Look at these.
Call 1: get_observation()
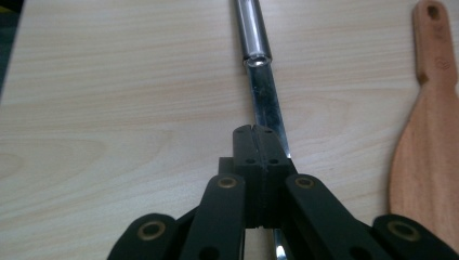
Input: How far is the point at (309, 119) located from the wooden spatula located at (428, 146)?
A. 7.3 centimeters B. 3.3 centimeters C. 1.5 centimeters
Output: A
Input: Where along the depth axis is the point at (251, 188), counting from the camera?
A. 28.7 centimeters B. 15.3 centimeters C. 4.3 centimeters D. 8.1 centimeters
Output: D
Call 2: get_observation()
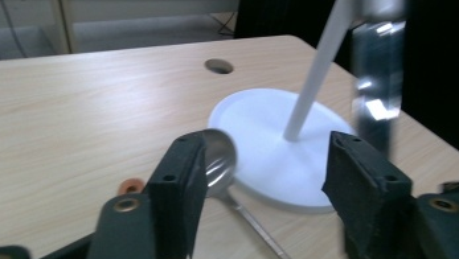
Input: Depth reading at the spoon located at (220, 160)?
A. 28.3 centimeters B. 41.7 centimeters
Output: A
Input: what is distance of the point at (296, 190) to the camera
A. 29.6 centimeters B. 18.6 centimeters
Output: A
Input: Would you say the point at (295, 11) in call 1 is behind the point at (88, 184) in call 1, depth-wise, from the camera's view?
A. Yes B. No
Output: A
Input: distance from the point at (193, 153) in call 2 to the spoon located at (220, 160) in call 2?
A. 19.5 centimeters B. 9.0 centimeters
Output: A
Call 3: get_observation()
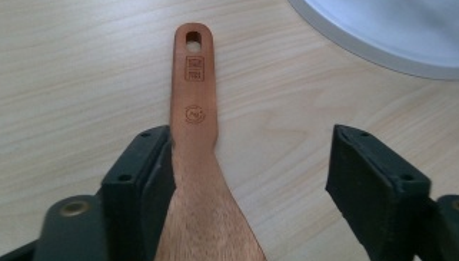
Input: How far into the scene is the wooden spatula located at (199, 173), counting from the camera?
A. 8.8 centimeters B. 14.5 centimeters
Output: B
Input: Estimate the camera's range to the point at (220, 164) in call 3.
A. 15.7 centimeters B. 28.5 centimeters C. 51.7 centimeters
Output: A
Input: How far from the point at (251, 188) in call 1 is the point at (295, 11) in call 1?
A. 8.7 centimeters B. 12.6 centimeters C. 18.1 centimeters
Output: C
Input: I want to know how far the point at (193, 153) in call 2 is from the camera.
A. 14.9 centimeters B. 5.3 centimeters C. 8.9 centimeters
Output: C
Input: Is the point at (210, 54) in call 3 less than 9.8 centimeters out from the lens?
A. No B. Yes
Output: A
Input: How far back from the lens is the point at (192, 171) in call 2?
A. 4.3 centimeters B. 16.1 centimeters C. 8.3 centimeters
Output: C
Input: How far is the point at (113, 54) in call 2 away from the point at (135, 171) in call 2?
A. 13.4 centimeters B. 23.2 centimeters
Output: B
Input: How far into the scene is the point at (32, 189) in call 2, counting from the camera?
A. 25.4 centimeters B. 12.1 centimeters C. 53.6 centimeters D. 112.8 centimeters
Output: A
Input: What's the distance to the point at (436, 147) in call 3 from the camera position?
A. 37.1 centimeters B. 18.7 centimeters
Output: B
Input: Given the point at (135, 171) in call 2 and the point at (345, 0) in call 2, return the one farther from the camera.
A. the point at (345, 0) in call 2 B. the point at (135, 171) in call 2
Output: B
